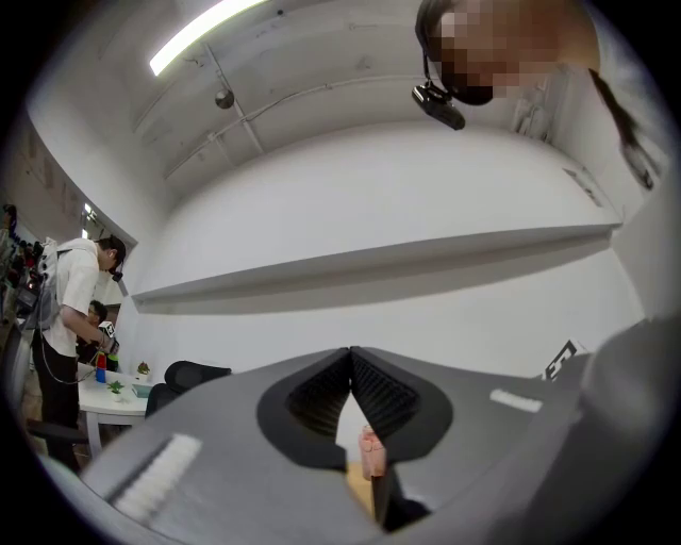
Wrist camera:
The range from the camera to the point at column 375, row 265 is 26.0 inches.
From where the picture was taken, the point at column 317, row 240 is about 24.6 inches away.
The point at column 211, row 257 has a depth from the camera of 29.6 inches.
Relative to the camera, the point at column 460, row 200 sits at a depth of 22.9 inches.
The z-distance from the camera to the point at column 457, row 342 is 18.8 inches.
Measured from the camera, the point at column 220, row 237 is 32.1 inches away.
